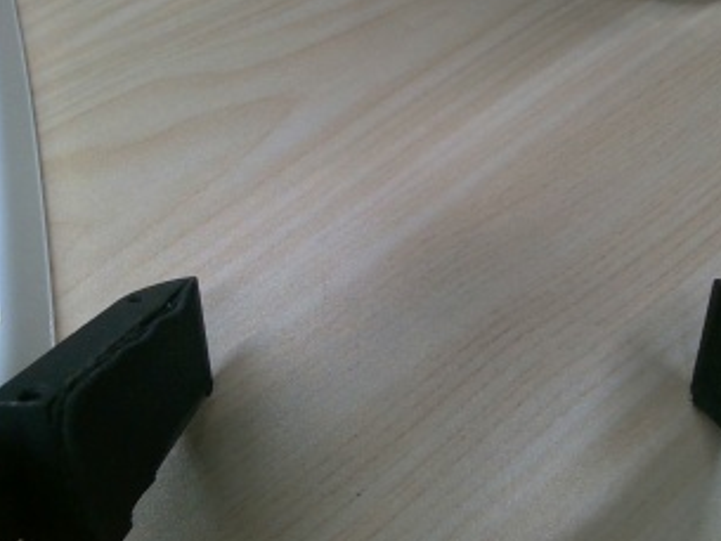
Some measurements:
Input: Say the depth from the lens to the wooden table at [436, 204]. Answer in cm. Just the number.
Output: 11.8
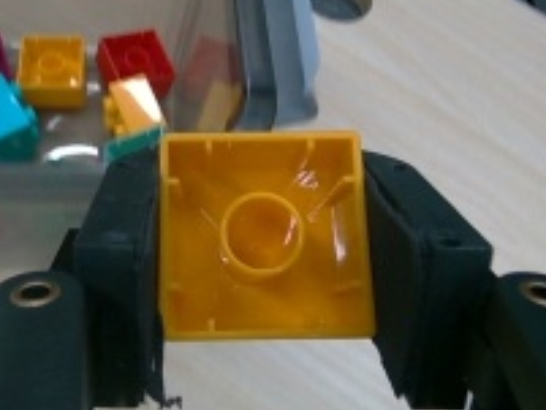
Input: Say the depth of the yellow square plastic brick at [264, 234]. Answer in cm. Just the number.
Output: 8.8
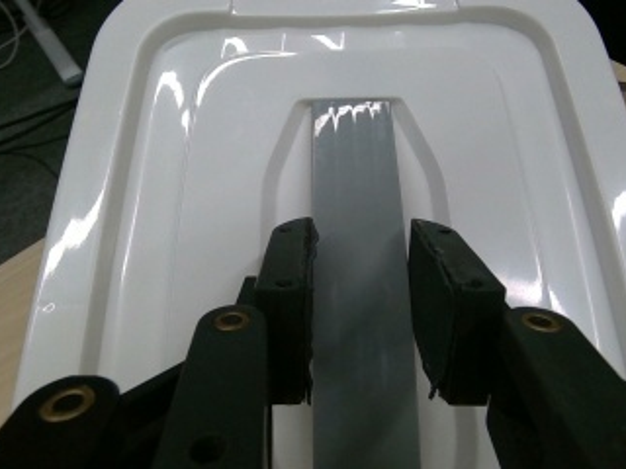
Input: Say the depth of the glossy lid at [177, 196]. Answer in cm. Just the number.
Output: 12.7
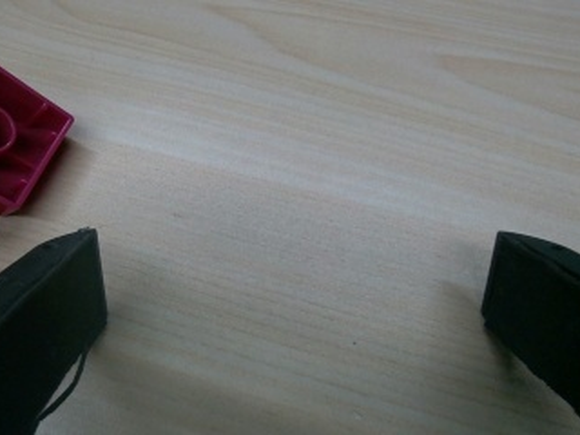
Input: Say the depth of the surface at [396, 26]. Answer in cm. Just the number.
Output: 15.0
